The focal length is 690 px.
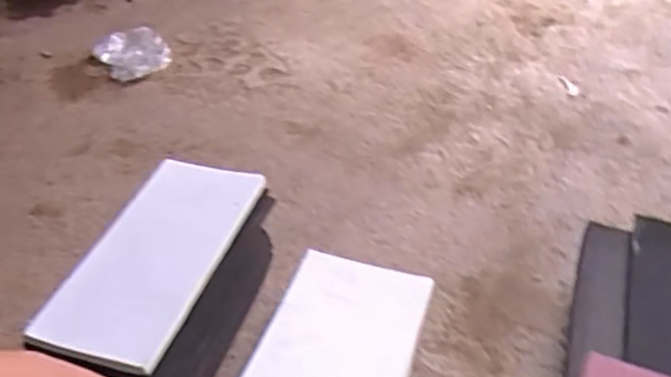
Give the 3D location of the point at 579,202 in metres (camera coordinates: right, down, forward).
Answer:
(0.364, 0.021, 1.035)

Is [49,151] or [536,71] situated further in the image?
[536,71]

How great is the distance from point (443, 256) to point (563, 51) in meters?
0.687

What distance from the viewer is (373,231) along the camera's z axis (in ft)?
3.178

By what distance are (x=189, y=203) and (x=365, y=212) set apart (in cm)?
32.9

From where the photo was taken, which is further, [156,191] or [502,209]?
[502,209]

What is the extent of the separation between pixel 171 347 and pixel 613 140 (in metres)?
0.838

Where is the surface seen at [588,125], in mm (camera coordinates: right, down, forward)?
(438, -110, 1202)

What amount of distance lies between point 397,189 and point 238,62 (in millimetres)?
466

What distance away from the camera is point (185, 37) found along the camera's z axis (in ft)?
4.659

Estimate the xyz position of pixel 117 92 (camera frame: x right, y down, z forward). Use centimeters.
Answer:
(-40.1, -17.8, 126.1)

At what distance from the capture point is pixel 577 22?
5.071 ft

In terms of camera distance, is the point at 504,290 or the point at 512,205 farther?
the point at 512,205

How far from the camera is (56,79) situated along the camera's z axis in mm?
1327

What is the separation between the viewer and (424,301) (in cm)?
77.6

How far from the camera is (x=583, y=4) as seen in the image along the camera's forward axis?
1624 mm

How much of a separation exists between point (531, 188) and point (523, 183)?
0.047ft

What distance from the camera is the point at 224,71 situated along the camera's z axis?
1.315 metres

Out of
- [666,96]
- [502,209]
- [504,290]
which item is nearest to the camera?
[504,290]

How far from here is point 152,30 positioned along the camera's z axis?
1393 millimetres

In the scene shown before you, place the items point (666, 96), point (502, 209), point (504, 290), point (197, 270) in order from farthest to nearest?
point (666, 96), point (502, 209), point (504, 290), point (197, 270)

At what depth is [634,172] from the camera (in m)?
1.096

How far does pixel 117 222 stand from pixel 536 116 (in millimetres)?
799
